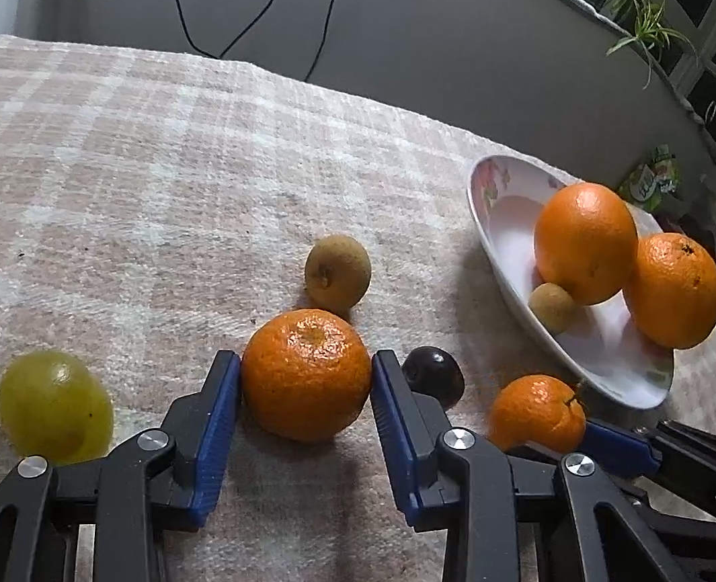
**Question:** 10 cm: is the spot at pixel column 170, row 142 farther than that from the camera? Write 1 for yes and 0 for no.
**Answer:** 1

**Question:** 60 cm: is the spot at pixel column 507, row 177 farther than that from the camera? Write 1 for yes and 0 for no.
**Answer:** 0

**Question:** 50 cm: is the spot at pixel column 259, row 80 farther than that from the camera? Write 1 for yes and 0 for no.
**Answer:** 0

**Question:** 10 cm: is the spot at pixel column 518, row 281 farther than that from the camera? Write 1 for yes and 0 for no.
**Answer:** 1

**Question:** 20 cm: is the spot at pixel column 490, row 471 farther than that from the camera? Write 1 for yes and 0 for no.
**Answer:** 0

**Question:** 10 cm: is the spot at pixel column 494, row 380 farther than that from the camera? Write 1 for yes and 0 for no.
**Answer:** 1

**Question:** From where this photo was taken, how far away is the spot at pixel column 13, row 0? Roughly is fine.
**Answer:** roughly 23 cm

